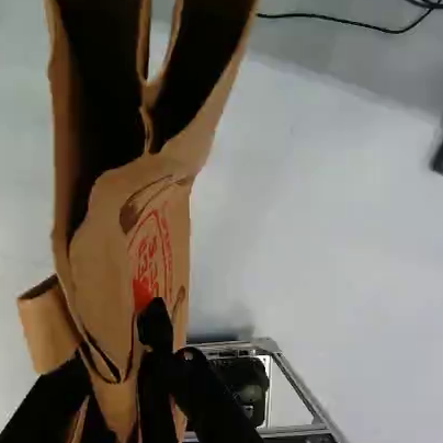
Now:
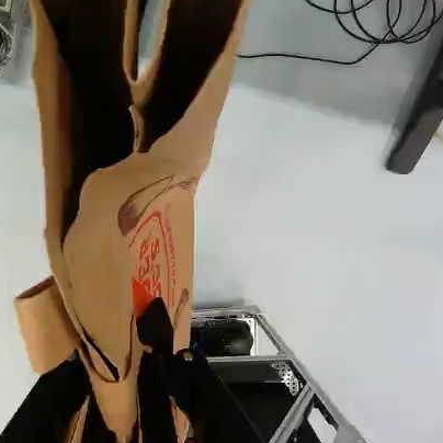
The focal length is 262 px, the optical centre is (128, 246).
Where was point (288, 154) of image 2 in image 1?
[316, 148]
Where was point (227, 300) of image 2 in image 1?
[233, 329]
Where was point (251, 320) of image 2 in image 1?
[266, 358]
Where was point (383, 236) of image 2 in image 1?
[420, 251]
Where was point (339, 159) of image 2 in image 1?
[377, 156]
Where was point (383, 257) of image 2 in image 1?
[418, 275]
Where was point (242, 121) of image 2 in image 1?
[260, 104]
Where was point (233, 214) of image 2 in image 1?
[243, 225]
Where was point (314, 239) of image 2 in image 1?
[341, 255]
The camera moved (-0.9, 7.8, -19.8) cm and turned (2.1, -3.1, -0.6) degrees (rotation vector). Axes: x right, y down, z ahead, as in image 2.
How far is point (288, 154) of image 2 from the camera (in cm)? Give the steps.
Same point in image 1: (316, 148)
Lens distortion: small
Corrected for the turn = (316, 148) rotated by (-2.1, 3.1, 0.6) degrees = (337, 157)
Parallax in x = 337 - 288 = 49 px
Pixels from centre = 337 - 128 = 209 px
Depth = (focal length * move right - pixels from centre * move ahead) / parallax = (262 * (-0.9) - 209 * (-19.8)) / 49 = (-235.8 - (-4138.2)) / 49 = 3902.4 / 49 = 79.6 cm
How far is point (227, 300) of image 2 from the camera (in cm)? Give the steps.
Same point in image 1: (233, 329)
Lens distortion: small
Corrected for the turn = (233, 329) rotated by (-2.1, 3.1, 0.6) degrees = (250, 343)
Parallax in y = 343 - 300 = 43 px
Pixels from centre = 343 - 246 = 97 px
Depth = (focal length * move down - pixels from centre * move ahead) / parallax = (262 * 7.8 - 97 * (-19.8)) / 43 = (2043.6 - (-1920.6)) / 43 = 3964.2 / 43 = 92.2 cm
